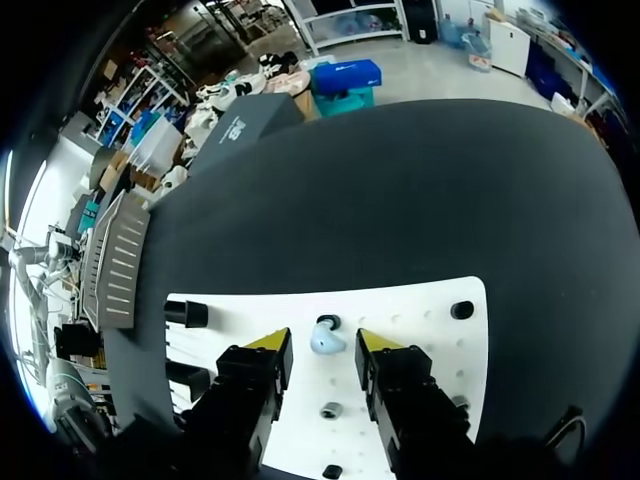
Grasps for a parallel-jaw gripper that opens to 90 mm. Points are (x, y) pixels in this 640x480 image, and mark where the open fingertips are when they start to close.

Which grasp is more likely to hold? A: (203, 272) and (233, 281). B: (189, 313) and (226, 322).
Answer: B

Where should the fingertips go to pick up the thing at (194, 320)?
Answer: [[201, 344], [213, 286]]

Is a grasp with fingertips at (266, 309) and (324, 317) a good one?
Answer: No

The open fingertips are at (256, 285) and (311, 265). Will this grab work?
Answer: No

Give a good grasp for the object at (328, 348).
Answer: [[330, 365], [342, 302]]

